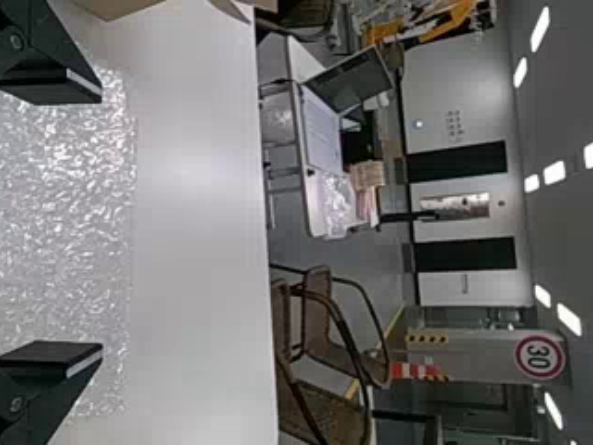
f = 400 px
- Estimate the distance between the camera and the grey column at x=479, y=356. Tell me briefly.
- Its depth is about 5741mm.
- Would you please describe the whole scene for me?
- The view is turned on its side, with a white tabletop, a sheet of bubble wrap and two dark gripper fingers in the foreground. Beyond it are woven chairs and another white table holding a monitor and other items. In the background are a pale wall with dark panels, a column with a round red-bordered sign reading 30, and bright ceiling lights.
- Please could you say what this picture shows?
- It shows a sideways view from a gripper over a white table with bubble wrap, in a large indoor space with chairs, another cluttered table and ceiling lights.
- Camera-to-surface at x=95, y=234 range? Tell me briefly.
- It's 321mm away.
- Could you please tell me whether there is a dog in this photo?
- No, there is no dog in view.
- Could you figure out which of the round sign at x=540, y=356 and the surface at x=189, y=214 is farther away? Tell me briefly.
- It's the round sign at x=540, y=356.
